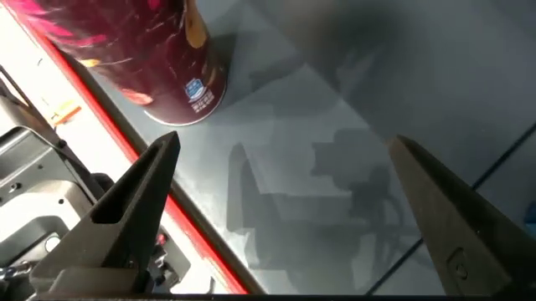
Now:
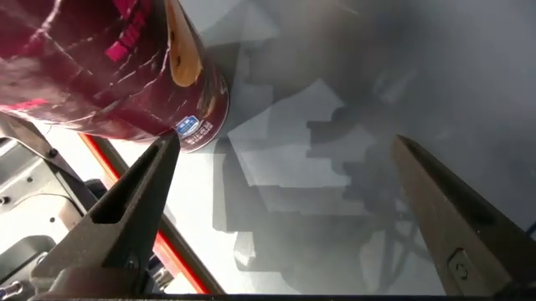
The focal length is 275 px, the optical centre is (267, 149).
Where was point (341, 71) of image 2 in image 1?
[325, 57]
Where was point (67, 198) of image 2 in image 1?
[75, 183]
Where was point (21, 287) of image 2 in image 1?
[29, 267]
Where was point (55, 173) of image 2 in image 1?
[64, 161]
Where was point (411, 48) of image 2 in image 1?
[385, 39]
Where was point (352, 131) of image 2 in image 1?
[334, 107]
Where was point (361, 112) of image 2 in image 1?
[342, 91]
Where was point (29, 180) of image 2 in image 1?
[40, 167]
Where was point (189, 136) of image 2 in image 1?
[195, 102]
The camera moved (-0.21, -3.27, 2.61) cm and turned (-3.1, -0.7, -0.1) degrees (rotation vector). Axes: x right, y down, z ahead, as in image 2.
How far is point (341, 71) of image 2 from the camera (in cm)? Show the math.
In image 1: (325, 57)
Lens distortion: small
Corrected for the turn = (325, 57) rotated by (3.1, 0.7, 0.1) degrees = (330, 40)
Disparity in y = 40 - 71 = -31 px
Pixels from centre = 40 - 149 = -109 px
Depth = (focal length · move down - pixels from centre · move ahead) / disparity = (275 · (-3.27) - (-109) · 2.61) / (-31) = (-899.25 - (-284.49)) / (-31) = -614.76 / (-31) = 19.8 cm
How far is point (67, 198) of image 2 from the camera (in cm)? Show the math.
In image 1: (75, 183)
Lens distortion: small
Corrected for the turn = (75, 183) rotated by (3.1, 0.7, 0.1) degrees = (81, 167)
Disparity in y = 167 - 198 = -31 px
Pixels from centre = 167 - 149 = 18 px
Depth = (focal length · move down - pixels from centre · move ahead) / disparity = (275 · (-3.27) - 18 · 2.61) / (-31) = (-899.25 - 46.98) / (-31) = -946.23 / (-31) = 30.5 cm
